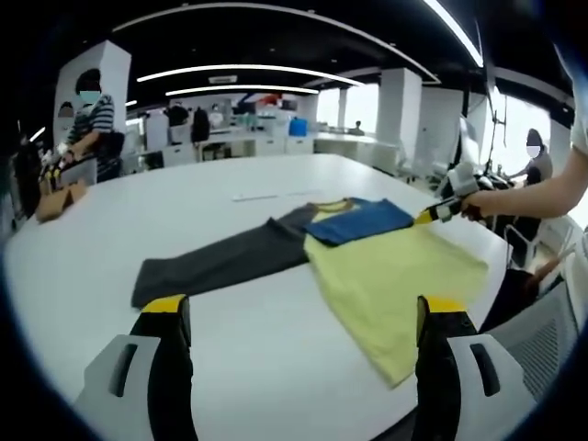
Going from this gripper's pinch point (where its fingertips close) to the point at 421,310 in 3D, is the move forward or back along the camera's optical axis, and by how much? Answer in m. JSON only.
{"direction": "back", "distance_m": 0.039}

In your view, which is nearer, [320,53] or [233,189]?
[233,189]

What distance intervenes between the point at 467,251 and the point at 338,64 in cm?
519.0

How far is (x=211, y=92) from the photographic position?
15.529 feet

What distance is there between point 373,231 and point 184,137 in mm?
2364

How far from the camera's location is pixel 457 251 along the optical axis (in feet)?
1.141

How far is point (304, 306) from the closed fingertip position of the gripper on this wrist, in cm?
14.0

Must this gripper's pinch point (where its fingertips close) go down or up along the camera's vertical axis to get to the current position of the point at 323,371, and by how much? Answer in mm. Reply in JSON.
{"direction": "down", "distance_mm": 115}

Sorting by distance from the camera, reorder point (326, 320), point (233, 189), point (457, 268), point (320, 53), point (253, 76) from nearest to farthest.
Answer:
point (326, 320) → point (457, 268) → point (233, 189) → point (320, 53) → point (253, 76)

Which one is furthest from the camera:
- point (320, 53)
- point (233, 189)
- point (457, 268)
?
point (320, 53)

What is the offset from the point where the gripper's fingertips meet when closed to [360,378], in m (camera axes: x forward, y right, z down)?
(0.025, 0.065, 0.123)

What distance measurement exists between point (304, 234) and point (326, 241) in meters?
0.045

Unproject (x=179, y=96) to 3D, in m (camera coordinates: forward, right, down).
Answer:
(4.371, -3.869, -3.816)

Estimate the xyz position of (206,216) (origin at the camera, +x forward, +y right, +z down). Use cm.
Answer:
(44.0, -23.6, -0.2)

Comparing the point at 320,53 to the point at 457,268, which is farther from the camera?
the point at 320,53

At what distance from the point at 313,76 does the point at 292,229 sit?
624.7 centimetres

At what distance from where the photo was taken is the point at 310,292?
0.877 feet

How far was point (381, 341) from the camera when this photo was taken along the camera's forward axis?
0.189 meters

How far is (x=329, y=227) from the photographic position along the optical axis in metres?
0.407

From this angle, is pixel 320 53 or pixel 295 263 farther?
pixel 320 53

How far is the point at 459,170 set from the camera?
323 mm

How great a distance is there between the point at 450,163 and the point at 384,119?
3.674 meters

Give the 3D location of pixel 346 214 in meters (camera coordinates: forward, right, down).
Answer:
(0.459, 0.107, -0.006)

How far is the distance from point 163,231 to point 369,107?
541.0 cm

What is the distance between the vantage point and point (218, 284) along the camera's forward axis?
0.263m

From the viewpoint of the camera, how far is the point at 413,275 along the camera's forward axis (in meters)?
0.292

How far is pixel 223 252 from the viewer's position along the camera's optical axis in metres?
0.320
